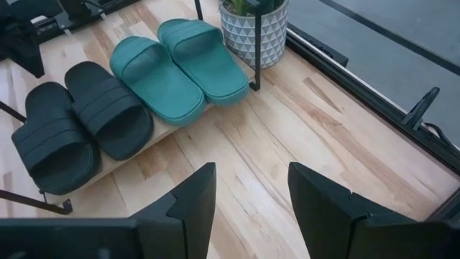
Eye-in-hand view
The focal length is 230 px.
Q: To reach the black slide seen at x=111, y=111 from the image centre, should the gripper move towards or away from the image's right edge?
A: away from
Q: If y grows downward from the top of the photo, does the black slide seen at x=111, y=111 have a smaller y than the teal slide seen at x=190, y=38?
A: no
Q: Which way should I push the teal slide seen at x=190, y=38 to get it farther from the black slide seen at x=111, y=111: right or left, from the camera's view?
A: right
